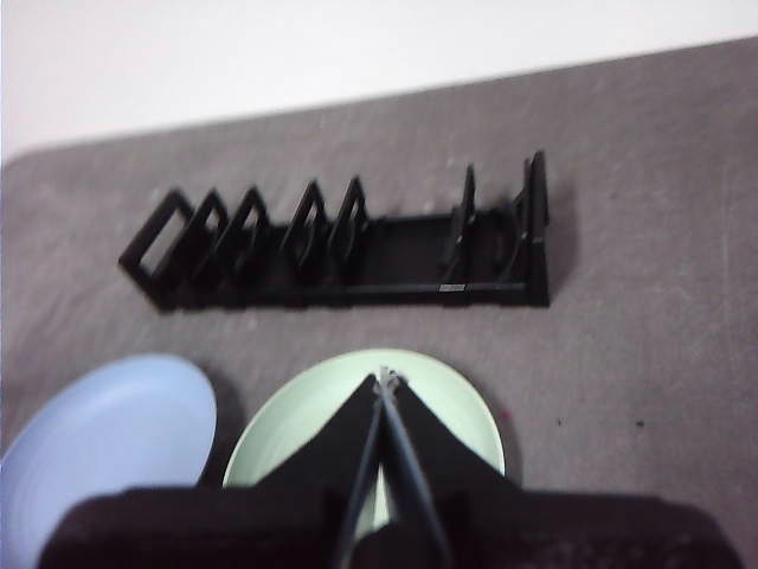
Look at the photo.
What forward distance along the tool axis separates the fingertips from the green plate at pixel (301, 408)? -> About 10.0 inches, forward only.
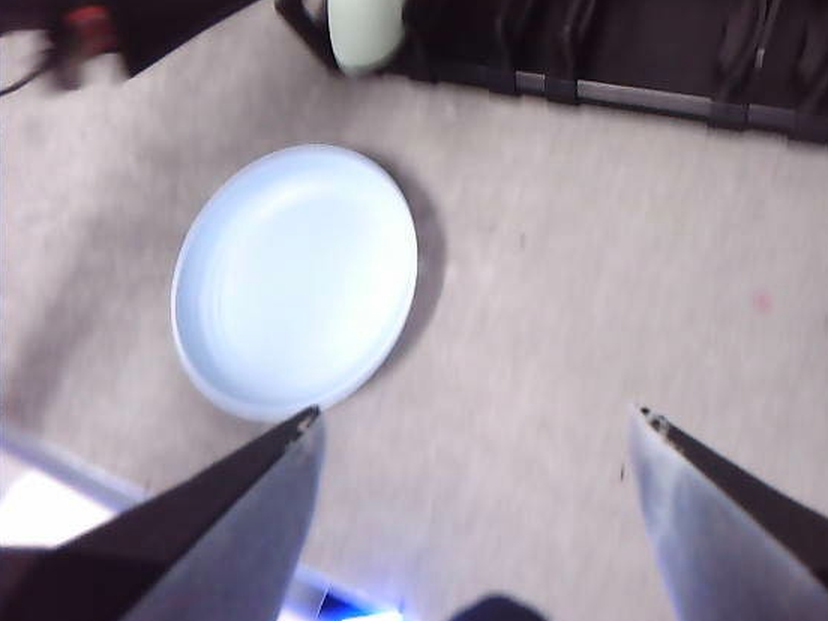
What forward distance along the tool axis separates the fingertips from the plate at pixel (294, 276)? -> About 14.5 inches, forward only.
